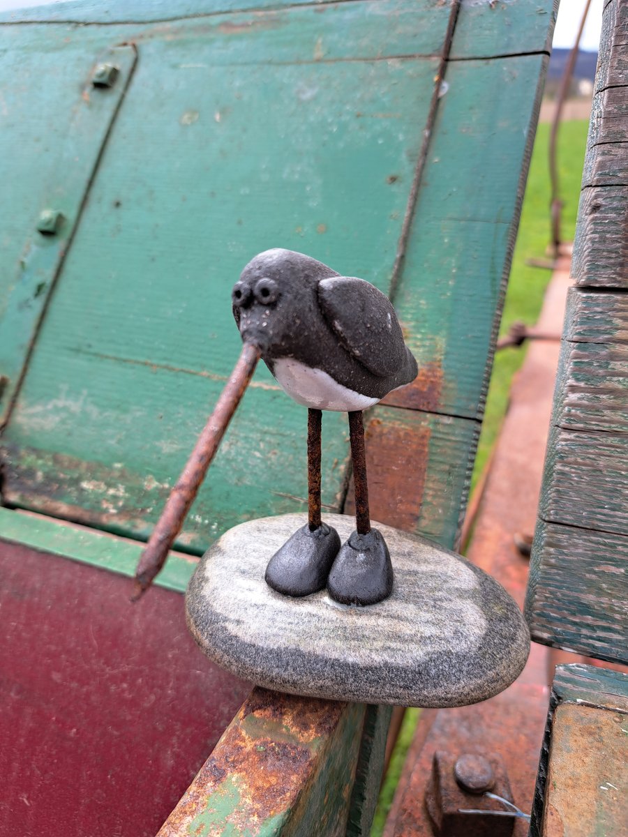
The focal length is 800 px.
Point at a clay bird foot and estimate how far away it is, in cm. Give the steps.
Pixel: (303, 561)
Edge pixels: (275, 589), (335, 530)
Apparent span = √((335 - 275)² + (589 - 530)²) = 84 px
Actual span ≈ 3.2 cm
Distance = focal length · actual span / apparent span = 800 · 3.2 / 84 = 30.5 cm
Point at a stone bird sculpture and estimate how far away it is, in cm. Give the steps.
Pixel: (325, 375)
Edge pixels: (307, 257), (347, 603)
Apparent span = √((347 - 307)² + (603 - 257)²) = 348 px
Actual span ≈ 11.5 cm
Distance = focal length · actual span / apparent span = 800 · 11.5 / 348 = 26.4 cm
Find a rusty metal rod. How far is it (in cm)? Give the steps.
Pixel: (193, 471)
Edge pixels: (133, 599), (256, 346)
Apparent span = √((256 - 133)² + (599 - 346)²) = 281 px
Actual span ≈ 8.2 cm
Distance = focal length · actual span / apparent span = 800 · 8.2 / 281 = 23.3 cm
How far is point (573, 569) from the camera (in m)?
0.314
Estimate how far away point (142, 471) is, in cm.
43.8
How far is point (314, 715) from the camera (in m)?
0.283
